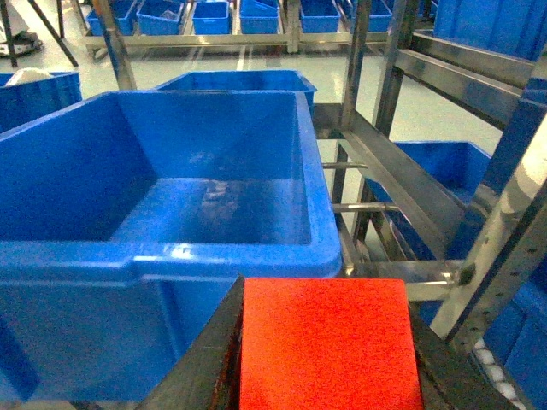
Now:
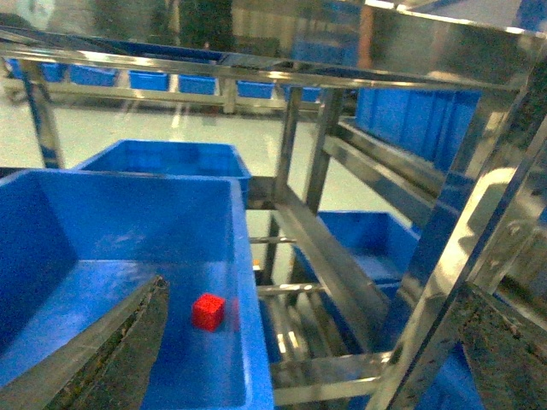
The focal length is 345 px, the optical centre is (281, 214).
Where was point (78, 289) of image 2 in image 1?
[159, 200]
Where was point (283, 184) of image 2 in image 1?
[350, 110]
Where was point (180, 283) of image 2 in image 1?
[249, 196]
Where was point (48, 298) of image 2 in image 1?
[134, 207]
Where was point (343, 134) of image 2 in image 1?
[419, 46]
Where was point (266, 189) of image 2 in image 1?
[332, 117]
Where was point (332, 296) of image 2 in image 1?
[402, 212]
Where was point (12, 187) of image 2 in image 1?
[94, 106]
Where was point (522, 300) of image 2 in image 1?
out of view
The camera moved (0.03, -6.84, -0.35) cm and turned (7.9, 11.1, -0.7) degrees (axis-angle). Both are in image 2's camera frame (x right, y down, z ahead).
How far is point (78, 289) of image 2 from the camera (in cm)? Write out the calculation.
Match in image 1: (159, 200)
Lens distortion: small
Without the rotation = (159, 200) rotated by (-7.9, -11.1, 0.7) degrees = (76, 247)
Parallax in y = 247 - 289 = -42 px
Pixels from centre = 247 - 214 = 33 px
Depth = (focal length · move down - pixels from centre · move ahead) / parallax = (345 · (-6.84) - 33 · (-0.35)) / (-42) = (-2359.8 - (-11.55)) / (-42) = -2348.25 / (-42) = 55.9 cm
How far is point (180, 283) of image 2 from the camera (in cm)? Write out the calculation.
Match in image 1: (249, 196)
Lens distortion: small
Without the rotation = (249, 196) rotated by (-7.9, -11.1, 0.7) degrees = (179, 243)
Parallax in y = 243 - 283 = -40 px
Pixels from centre = 243 - 214 = 29 px
Depth = (focal length · move down - pixels from centre · move ahead) / parallax = (345 · (-6.84) - 29 · (-0.35)) / (-40) = (-2359.8 - (-10.15)) / (-40) = -2349.65 / (-40) = 58.7 cm
